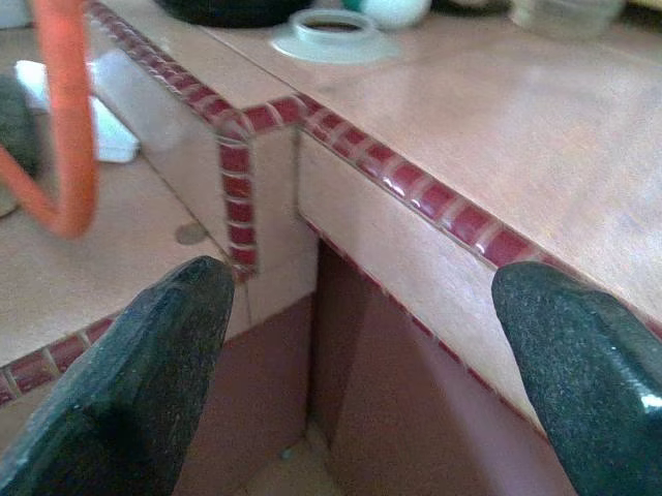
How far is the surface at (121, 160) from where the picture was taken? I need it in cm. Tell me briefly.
Along the camera's viewing axis, the surface at (121, 160) is 36.3 centimetres out.
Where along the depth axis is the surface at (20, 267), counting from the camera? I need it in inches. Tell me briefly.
Looking through the camera, the surface at (20, 267) is about 11.1 inches away.
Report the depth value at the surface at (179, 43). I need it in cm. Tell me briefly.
Looking through the camera, the surface at (179, 43) is about 30.1 centimetres away.
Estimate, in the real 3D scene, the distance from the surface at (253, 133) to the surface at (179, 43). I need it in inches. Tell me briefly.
distance from the surface at (253, 133) to the surface at (179, 43) is roughly 5.3 inches
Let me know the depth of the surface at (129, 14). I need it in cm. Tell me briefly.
The surface at (129, 14) lies at roughly 33.4 centimetres from the camera.
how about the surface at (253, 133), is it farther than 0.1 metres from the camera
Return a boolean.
True
